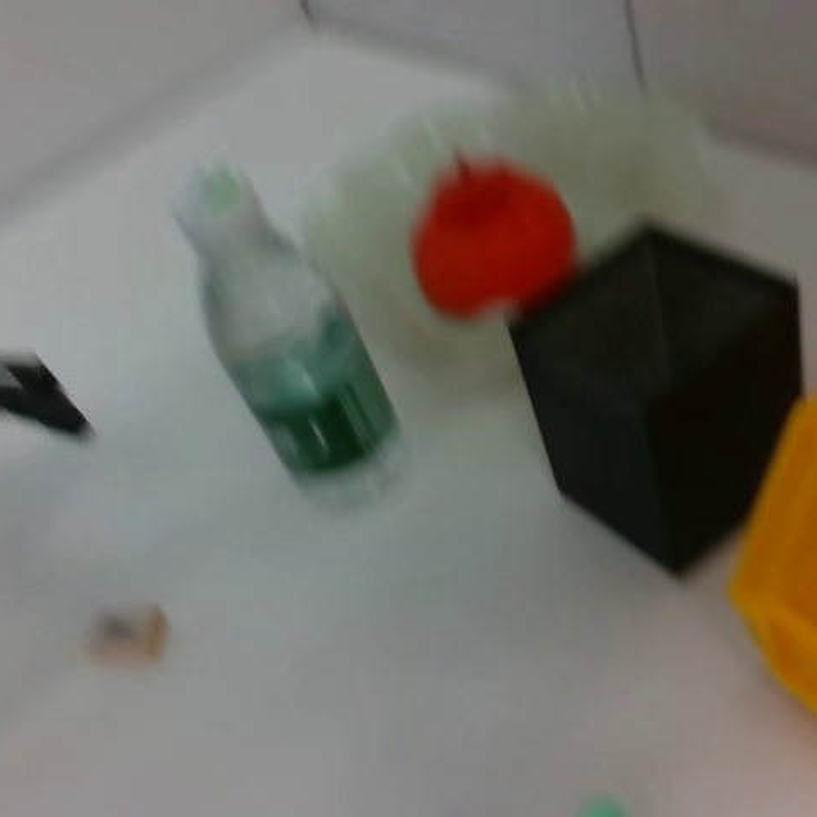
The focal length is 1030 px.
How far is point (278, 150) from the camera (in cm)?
79.1
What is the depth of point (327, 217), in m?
0.60
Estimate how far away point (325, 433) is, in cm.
44.6
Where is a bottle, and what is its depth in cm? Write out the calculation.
Location: (291, 366)
Endpoints: (218, 358), (335, 288)
Apparent size = sqrt((335 - 218)^2 + (358 - 288)^2) = 136 px
True size: about 5.7 cm
Depth = focal length * true size / apparent size = 1030 * 5.7 / 136 = 43.2 cm
